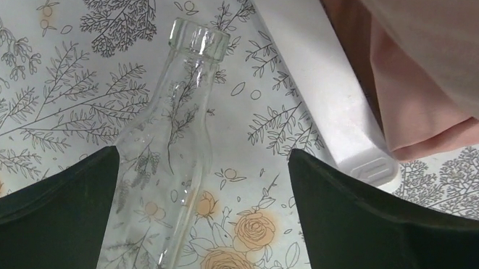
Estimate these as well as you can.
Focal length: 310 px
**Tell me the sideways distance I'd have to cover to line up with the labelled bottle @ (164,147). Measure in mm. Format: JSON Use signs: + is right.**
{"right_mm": -29}

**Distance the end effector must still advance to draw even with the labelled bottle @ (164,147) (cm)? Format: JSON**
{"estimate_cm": 3.7}

